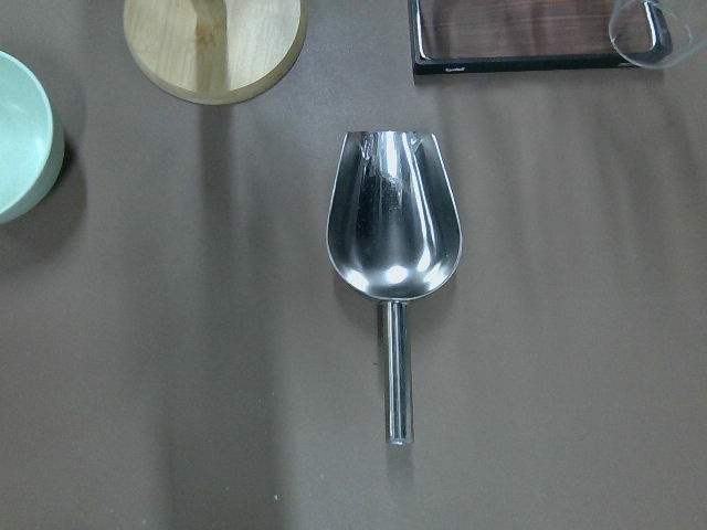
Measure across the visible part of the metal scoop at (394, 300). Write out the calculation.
Physical size ≈ 23.1 cm
Endpoints: (394, 131), (394, 443)
Size in pixels = 443 − 131 = 312 px
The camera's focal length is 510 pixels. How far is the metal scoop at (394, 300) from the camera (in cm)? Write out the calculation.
Distance = focal length × physical size / size in pixels = 510 × 23.1 / 312 = 37.8 cm
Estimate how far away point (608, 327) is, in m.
0.401
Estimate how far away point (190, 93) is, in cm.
41.0
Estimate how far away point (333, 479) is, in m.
0.380
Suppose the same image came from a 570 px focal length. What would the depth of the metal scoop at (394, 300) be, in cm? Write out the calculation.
Distance = focal length × physical size / size in pixels = 570 × 23.1 / 312 = 42.2 cm
